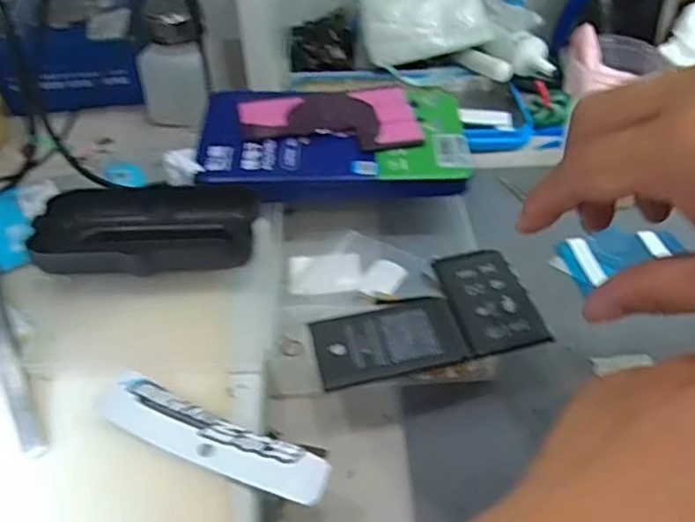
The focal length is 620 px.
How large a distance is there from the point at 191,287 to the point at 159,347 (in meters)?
0.042

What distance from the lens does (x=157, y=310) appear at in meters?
0.308

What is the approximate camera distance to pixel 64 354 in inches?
11.12

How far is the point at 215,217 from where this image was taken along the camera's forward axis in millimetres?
329

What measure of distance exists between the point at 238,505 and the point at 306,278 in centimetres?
14.1

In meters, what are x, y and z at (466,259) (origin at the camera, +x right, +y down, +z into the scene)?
(0.060, -0.001, 0.310)

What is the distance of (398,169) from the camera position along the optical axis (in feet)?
1.139

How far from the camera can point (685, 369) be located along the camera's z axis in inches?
7.57

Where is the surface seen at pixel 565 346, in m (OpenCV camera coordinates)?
(0.110, 0.043, 0.314)

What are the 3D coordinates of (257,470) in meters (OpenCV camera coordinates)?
(-0.035, 0.081, 0.241)

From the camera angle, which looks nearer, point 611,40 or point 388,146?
point 388,146

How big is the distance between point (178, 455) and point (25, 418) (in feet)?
0.226

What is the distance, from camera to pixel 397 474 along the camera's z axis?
26.8cm

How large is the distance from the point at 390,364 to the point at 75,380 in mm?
139

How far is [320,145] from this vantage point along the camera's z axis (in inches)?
14.24

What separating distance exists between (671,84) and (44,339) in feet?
0.896

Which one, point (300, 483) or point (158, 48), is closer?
point (300, 483)

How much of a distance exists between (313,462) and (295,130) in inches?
8.09

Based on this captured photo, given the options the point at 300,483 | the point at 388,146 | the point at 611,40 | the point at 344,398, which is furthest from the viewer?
the point at 611,40

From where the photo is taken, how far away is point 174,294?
1.039 feet

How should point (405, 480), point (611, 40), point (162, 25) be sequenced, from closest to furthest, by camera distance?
1. point (405, 480)
2. point (162, 25)
3. point (611, 40)

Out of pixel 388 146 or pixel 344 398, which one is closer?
pixel 344 398

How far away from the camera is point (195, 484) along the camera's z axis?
23.9 cm
